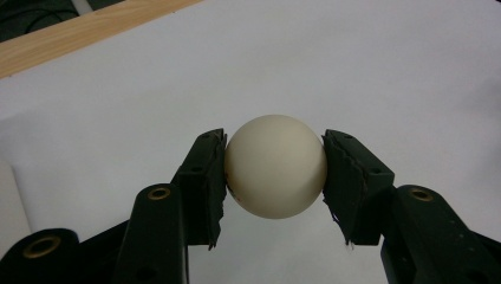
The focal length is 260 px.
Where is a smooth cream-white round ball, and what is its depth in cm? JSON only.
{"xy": [275, 162], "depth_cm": 8.2}
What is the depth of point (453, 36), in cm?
33.5
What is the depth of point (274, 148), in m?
0.082
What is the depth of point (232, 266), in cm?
19.0
